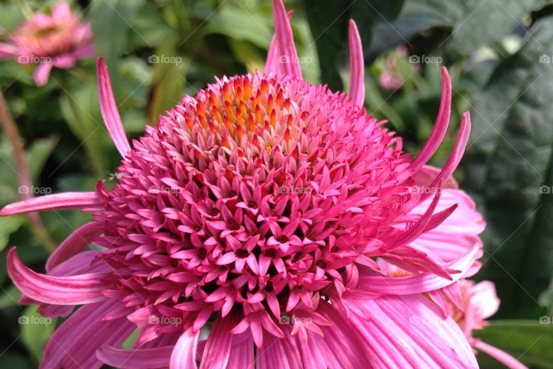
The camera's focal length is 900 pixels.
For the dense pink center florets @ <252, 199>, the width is 5.0 centimeters.
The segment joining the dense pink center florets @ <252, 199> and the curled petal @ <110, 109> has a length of 3.7 centimeters.
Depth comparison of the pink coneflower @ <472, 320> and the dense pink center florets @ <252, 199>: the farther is the pink coneflower.
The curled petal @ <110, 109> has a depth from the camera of 16.1 centimeters.
